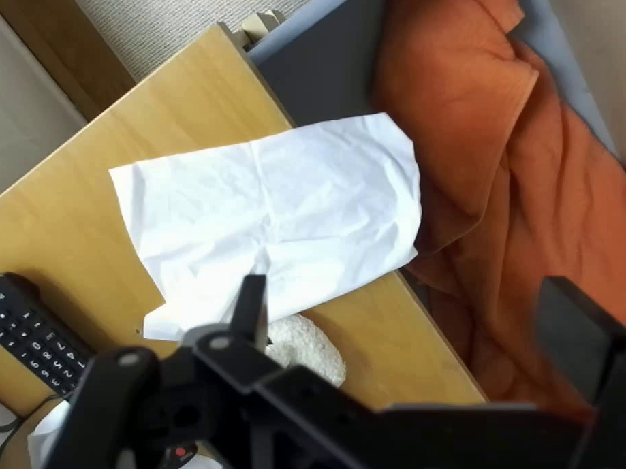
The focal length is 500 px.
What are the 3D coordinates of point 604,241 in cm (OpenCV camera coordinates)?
(32.1, 0.8, 55.6)

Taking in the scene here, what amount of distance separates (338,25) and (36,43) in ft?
2.843

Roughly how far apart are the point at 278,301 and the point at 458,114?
0.895 ft

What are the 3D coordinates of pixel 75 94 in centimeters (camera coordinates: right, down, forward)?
(-53.4, -31.4, 111.9)

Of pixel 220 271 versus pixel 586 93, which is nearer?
pixel 220 271

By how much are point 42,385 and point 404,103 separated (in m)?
0.423

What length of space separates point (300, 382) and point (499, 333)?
1.864 feet

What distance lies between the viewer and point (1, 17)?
1046 millimetres

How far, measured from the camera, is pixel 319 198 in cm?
34.5

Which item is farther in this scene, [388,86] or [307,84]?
[388,86]

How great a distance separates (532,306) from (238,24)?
31.86 inches

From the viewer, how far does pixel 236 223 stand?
35.0cm

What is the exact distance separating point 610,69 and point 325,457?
0.513 meters

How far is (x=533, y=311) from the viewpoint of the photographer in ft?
1.892

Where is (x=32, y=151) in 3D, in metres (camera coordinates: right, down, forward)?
(-0.529, -0.157, 0.935)

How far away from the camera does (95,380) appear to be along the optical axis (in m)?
0.099

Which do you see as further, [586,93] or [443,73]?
[586,93]

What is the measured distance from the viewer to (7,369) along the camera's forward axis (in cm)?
41.0

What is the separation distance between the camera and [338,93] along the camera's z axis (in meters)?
0.519

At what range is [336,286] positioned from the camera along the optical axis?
0.346m

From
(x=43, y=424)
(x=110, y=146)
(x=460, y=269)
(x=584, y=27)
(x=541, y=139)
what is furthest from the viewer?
(x=460, y=269)

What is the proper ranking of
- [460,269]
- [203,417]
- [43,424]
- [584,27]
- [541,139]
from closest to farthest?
1. [203,417]
2. [43,424]
3. [584,27]
4. [541,139]
5. [460,269]

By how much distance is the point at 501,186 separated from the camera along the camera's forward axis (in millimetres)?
524
